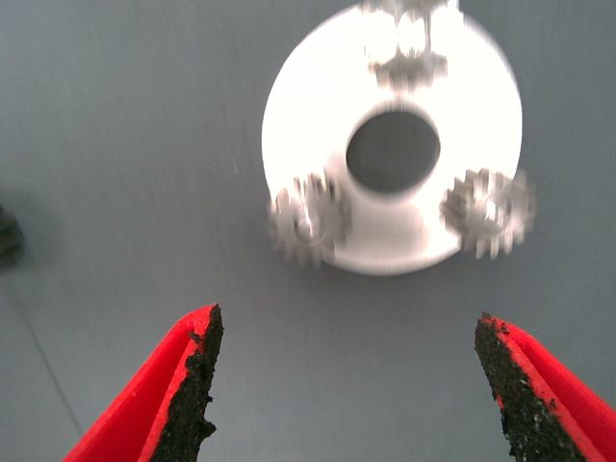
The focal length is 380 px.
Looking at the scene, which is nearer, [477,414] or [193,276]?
[193,276]

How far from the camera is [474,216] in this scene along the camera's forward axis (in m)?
0.185

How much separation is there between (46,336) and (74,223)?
0.085 metres

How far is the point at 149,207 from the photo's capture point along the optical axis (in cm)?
21.1

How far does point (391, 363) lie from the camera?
264 millimetres

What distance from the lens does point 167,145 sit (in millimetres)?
199

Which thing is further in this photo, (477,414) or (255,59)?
(477,414)

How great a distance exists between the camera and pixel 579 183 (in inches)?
8.57

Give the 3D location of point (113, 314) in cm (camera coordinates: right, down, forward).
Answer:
(-12.8, 5.0, 23.7)

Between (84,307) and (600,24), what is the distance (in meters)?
0.328

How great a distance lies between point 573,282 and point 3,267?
35.6 centimetres

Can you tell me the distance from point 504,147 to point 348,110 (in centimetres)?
8.7

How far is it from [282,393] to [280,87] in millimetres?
205

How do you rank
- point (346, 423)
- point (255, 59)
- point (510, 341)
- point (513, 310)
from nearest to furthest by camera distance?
1. point (510, 341)
2. point (255, 59)
3. point (513, 310)
4. point (346, 423)

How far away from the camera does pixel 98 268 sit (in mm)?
224

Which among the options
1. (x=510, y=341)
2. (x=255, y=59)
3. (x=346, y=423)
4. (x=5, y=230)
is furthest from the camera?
(x=346, y=423)

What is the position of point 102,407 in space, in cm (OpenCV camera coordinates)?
(-15.2, 12.3, 26.6)

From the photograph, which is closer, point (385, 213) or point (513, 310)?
point (385, 213)

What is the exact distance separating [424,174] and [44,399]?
11.66 inches

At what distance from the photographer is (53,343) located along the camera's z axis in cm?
24.3

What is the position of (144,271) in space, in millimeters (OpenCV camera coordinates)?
(-102, 22, 226)

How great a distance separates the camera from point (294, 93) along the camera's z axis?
0.616 ft

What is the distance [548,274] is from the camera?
24.1 centimetres
